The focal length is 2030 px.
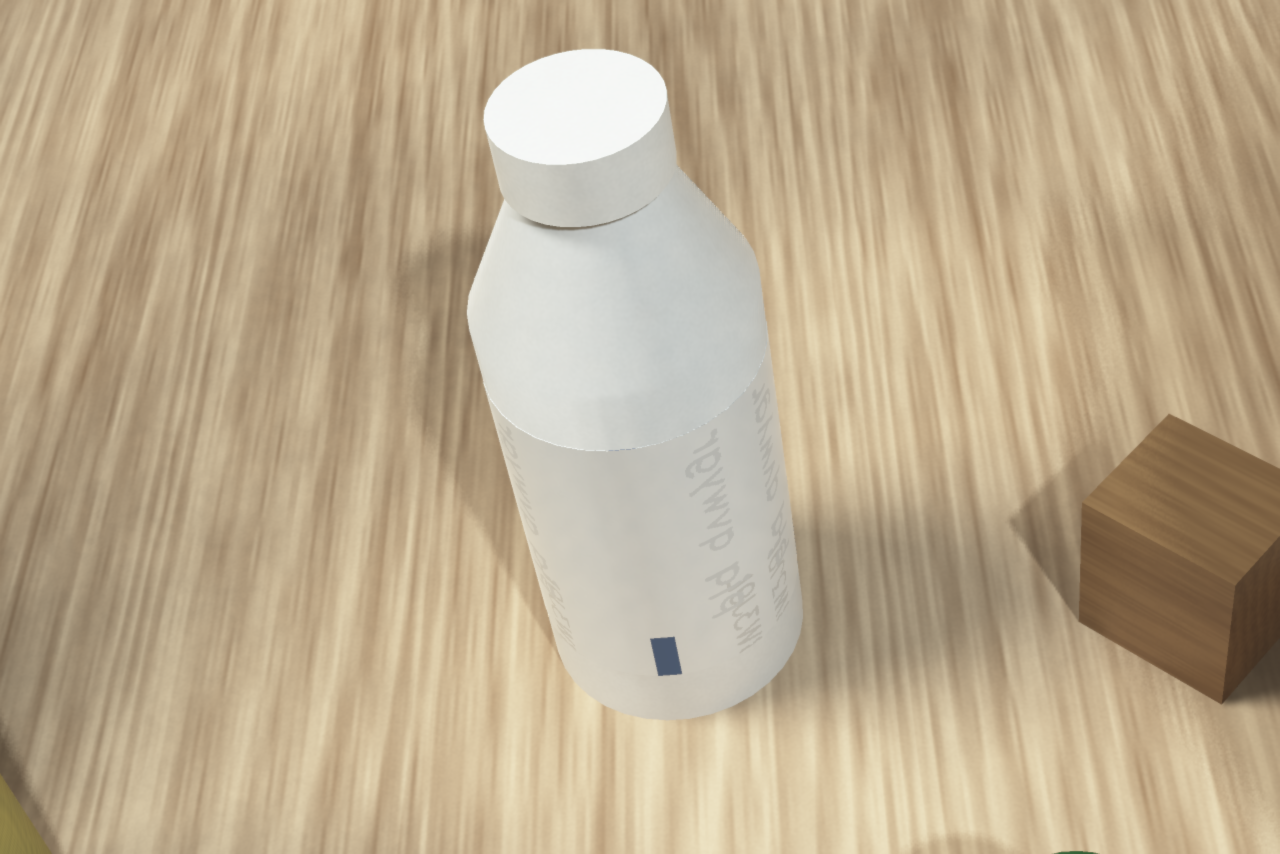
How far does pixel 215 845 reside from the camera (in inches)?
15.77

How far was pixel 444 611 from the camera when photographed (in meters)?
0.434

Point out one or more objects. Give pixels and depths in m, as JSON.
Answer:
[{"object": "block", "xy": [1185, 557], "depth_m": 0.370}]

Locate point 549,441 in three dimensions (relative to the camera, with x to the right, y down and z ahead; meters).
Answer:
(-0.016, 0.003, 0.352)

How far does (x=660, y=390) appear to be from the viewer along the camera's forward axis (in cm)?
34.0

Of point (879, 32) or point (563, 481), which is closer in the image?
point (563, 481)

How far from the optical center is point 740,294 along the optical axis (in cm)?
34.6

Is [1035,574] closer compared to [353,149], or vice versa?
[1035,574]

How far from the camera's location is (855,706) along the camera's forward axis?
0.402 metres

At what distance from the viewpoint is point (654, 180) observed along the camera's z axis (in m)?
0.327

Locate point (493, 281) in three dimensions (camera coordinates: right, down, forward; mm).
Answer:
(-25, -25, 345)

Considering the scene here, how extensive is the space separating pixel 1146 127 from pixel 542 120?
235mm

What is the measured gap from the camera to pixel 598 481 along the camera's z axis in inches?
13.98

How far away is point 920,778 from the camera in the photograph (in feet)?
1.275

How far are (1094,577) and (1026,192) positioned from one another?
0.137 meters

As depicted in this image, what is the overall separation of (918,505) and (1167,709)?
0.235ft

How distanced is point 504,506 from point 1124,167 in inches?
7.01

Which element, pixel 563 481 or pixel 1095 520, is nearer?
pixel 563 481
